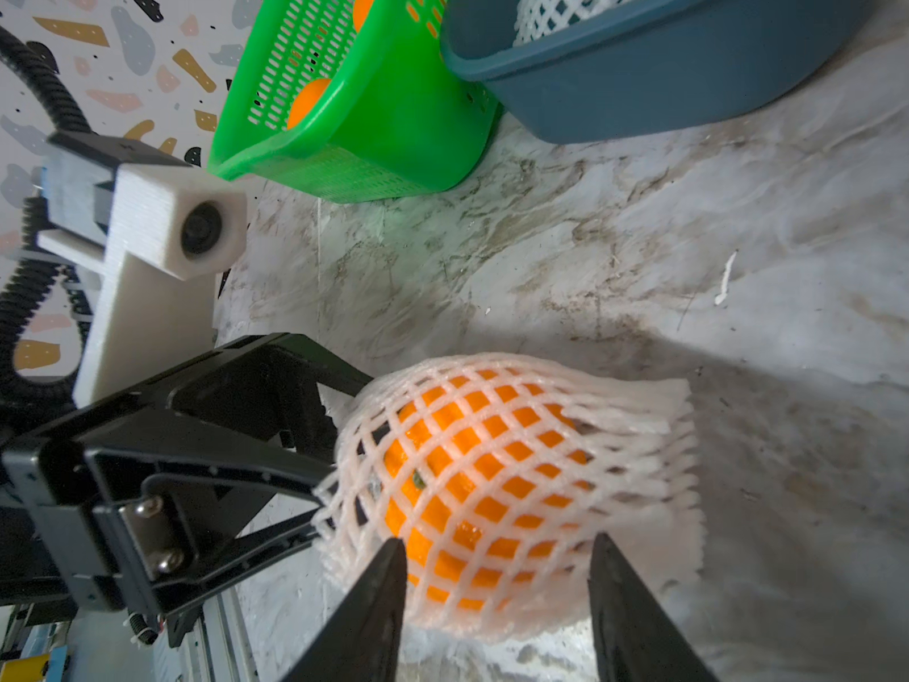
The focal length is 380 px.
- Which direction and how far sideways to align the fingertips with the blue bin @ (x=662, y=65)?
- 5.5 cm to the right.
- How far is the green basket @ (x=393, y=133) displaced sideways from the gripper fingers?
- 5.5 cm to the left.
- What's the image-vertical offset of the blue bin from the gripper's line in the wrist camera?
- 10.7 cm up.
